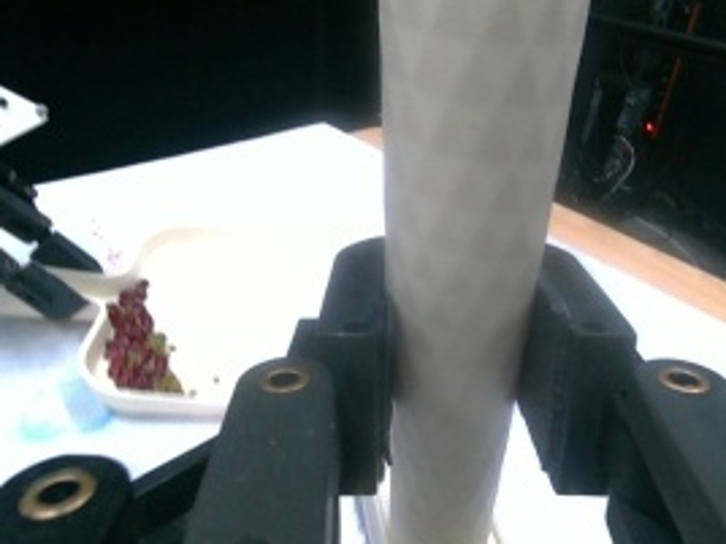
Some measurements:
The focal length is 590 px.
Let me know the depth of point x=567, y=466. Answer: 80 mm
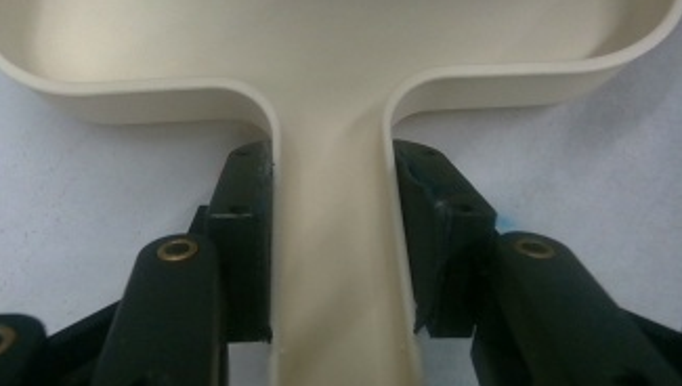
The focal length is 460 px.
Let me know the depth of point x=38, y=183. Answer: 125 mm
